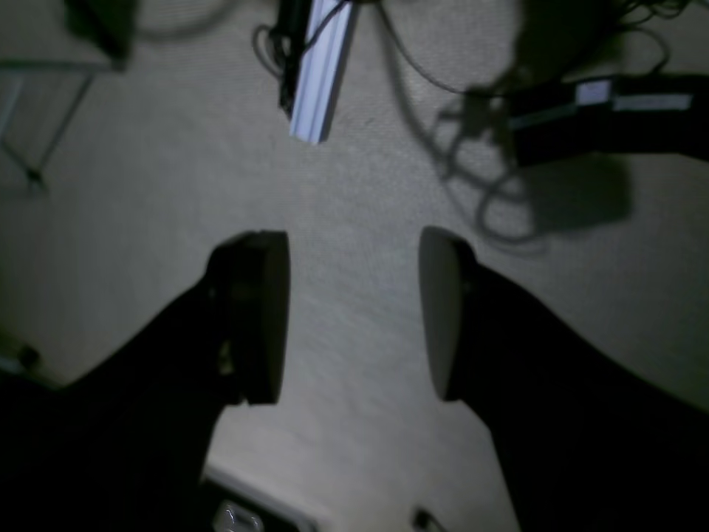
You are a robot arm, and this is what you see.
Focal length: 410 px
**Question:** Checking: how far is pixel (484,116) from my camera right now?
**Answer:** 0.241 m

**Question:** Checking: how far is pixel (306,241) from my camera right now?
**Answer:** 0.316 m

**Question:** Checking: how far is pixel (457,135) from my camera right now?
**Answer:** 0.251 m

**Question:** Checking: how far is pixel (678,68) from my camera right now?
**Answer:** 0.204 m

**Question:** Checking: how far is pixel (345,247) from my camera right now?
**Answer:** 0.312 m

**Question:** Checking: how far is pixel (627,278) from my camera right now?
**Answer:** 0.265 m

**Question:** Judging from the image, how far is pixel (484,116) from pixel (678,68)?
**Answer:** 0.095 m

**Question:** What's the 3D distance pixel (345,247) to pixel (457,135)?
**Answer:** 0.115 m

